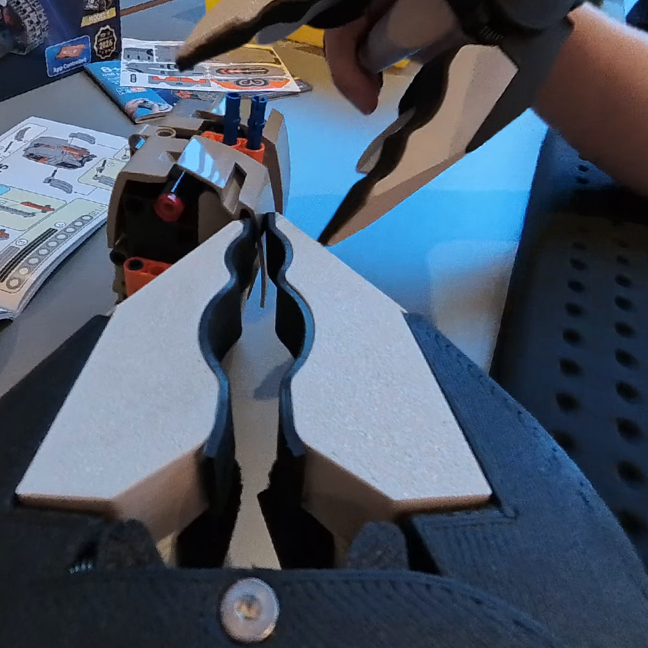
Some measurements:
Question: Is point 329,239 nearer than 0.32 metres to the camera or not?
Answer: yes

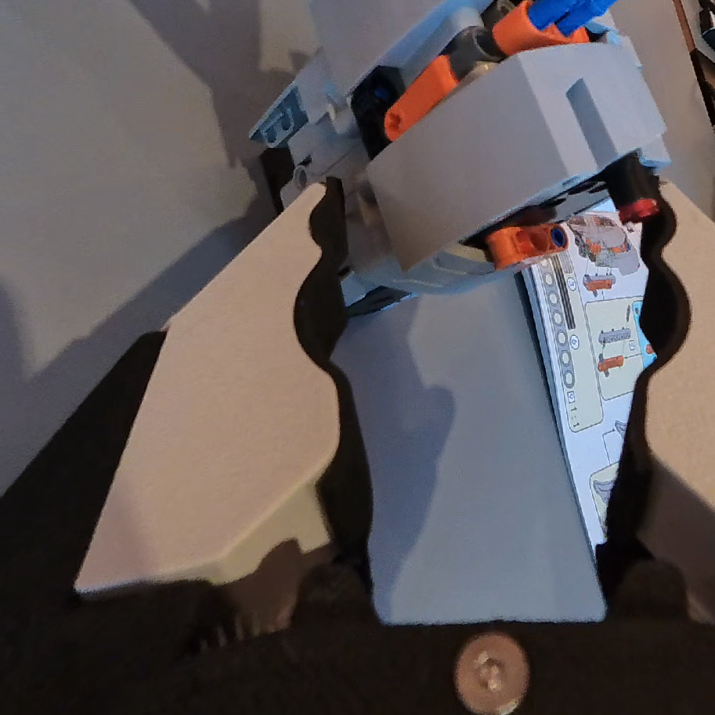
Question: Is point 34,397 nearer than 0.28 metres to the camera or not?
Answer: yes

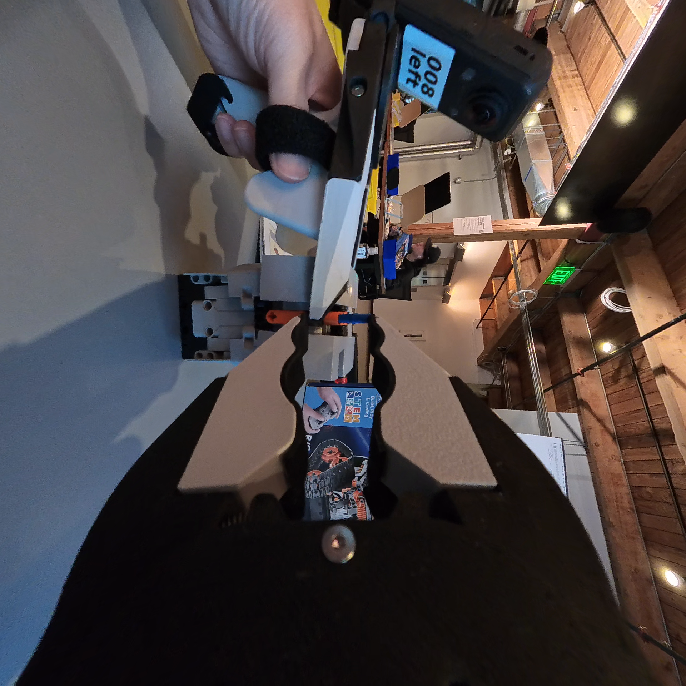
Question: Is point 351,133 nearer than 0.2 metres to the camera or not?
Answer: yes

